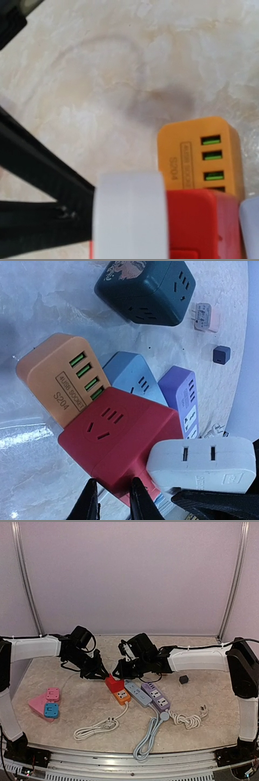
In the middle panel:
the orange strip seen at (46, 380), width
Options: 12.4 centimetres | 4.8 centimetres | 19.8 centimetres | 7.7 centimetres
4.8 centimetres
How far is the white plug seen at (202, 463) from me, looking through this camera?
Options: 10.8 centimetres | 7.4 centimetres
7.4 centimetres
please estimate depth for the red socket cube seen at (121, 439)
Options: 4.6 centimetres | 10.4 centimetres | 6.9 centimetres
10.4 centimetres
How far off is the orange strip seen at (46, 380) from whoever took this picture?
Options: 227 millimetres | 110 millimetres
110 millimetres
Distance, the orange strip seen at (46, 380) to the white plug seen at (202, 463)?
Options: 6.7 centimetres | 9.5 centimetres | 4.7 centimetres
9.5 centimetres
